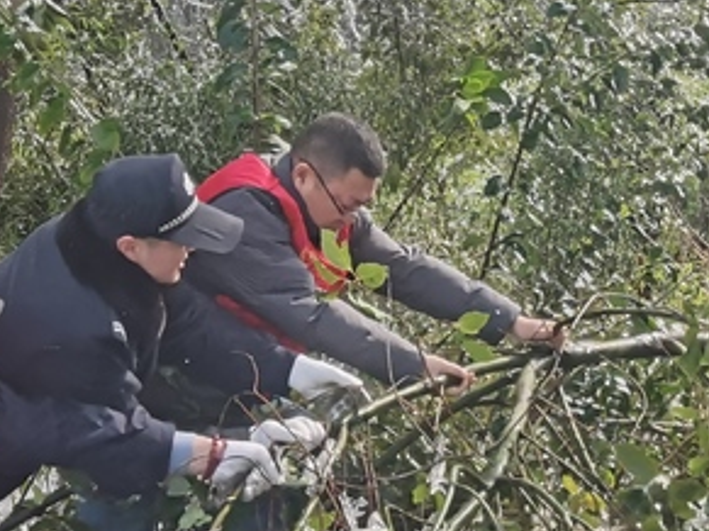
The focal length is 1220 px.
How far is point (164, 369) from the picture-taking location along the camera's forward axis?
3.17 metres

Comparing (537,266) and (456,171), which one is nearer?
(537,266)

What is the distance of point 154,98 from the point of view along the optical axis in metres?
5.77

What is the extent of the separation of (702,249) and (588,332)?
2.02 feet

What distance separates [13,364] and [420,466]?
0.91 m

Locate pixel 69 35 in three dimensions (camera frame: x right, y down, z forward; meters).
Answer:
(-1.01, -0.83, 4.38)

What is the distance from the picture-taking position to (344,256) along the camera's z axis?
2.22 m

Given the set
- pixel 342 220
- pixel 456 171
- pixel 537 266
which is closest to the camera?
pixel 342 220

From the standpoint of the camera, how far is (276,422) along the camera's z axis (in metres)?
2.37

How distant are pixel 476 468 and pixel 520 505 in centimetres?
23

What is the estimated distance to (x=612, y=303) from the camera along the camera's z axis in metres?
2.53

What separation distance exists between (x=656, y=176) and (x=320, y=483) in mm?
3075

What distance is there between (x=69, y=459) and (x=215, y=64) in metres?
3.07

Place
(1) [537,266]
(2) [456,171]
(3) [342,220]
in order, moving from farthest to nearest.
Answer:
(2) [456,171], (1) [537,266], (3) [342,220]

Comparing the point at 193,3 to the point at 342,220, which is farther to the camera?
the point at 193,3

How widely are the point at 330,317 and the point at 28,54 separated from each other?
1494 mm

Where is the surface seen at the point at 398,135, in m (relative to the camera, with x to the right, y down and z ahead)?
(0.23, -0.65, 6.01)

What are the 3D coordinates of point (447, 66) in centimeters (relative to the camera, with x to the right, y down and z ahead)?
(44, -94, 570)

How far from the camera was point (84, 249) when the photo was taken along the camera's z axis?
2658 millimetres

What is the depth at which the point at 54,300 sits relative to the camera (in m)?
2.62

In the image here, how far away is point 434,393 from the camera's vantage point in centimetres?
248

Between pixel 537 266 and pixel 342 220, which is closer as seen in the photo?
pixel 342 220

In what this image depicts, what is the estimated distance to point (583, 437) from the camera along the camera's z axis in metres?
2.36
